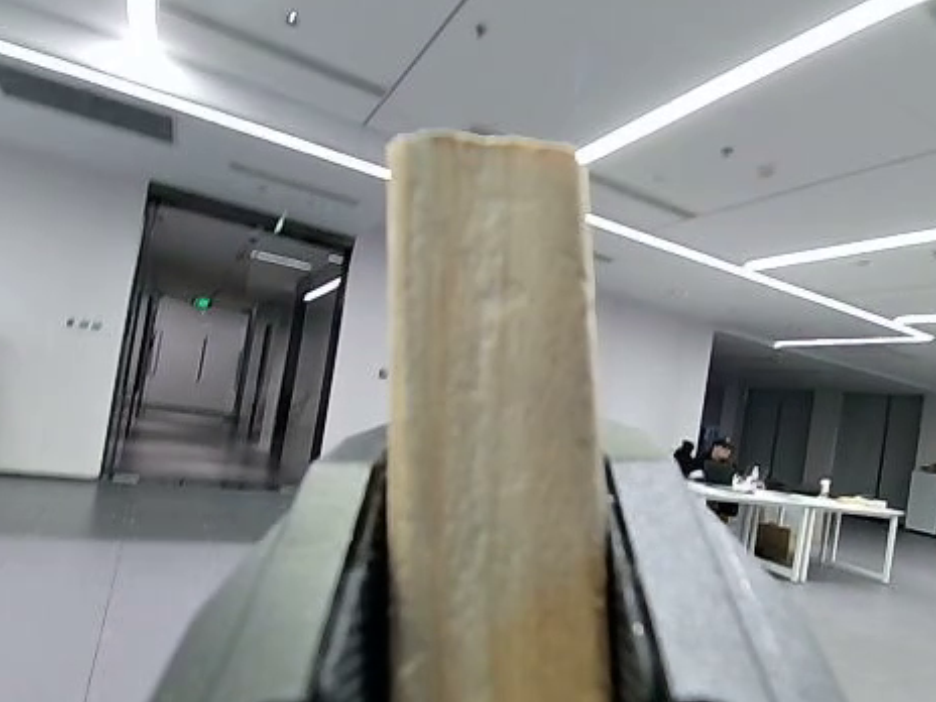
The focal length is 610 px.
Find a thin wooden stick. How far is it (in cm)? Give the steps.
Pixel: (495, 491)
Edges: (387, 508), (603, 504)
Span in pixels = √((603 − 387)² + (508 − 504)²) = 216 px
Real span ≈ 2.4 cm
Depth = focal length × real span / span in pixels = 610 × 2.4 / 216 = 6.8 cm
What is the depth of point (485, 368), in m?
0.067
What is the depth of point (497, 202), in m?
0.071
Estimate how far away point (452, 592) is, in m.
0.064
